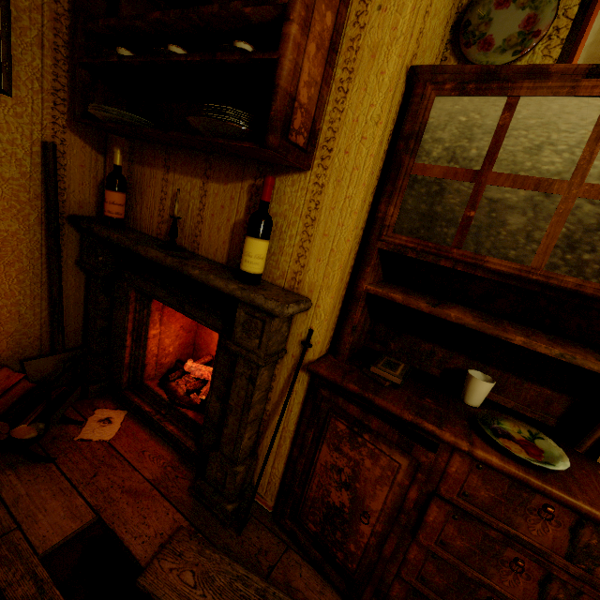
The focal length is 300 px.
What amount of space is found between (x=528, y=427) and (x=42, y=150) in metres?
2.84

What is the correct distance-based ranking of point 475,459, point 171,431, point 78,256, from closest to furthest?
point 475,459 < point 171,431 < point 78,256

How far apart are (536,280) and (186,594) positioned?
1.78 metres

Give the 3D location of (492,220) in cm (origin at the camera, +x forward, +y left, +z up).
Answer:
(106, -68, 28)

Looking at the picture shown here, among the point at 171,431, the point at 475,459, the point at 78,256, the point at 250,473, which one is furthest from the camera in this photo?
the point at 78,256

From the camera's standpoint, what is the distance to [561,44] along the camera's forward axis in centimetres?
127

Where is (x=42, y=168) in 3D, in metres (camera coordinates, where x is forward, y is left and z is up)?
(1.77, 1.52, 0.78)

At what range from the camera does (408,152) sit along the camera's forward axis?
119cm

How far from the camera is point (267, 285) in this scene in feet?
4.65

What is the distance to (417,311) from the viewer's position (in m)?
1.59

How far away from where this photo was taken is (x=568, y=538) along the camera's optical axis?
3.23 ft

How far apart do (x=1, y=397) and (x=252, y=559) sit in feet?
5.29

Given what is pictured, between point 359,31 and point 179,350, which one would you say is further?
point 179,350

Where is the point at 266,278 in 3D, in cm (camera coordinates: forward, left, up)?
(148, 16, 10)

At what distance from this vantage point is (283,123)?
3.47ft

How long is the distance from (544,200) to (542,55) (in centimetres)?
84

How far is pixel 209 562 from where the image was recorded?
1.33 m

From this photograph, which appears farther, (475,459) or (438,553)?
(438,553)

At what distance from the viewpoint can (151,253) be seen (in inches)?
60.9

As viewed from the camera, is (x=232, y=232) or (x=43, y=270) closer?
(x=232, y=232)

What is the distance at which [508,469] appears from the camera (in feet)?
3.31

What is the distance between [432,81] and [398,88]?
0.12m

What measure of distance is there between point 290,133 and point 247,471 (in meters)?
1.63
